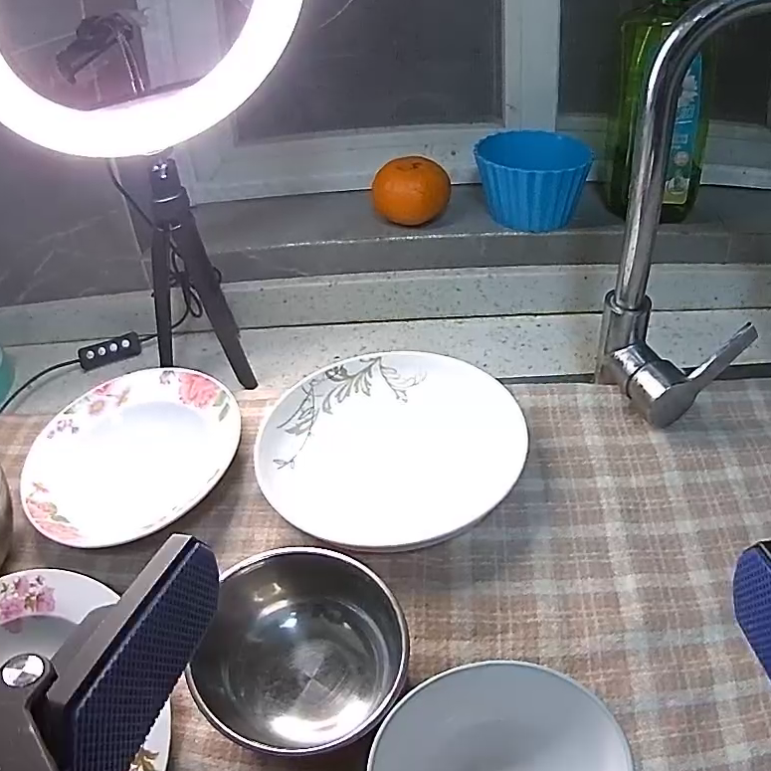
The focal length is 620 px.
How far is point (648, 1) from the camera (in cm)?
47.7
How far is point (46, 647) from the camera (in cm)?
27.9
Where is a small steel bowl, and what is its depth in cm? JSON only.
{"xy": [302, 649], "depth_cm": 29.9}
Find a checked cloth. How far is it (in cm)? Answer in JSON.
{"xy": [671, 519], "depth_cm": 38.0}
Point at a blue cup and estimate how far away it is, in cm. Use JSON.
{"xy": [531, 178], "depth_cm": 51.9}
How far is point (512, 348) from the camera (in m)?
0.569
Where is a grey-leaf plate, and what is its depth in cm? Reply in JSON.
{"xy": [392, 450], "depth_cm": 42.9}
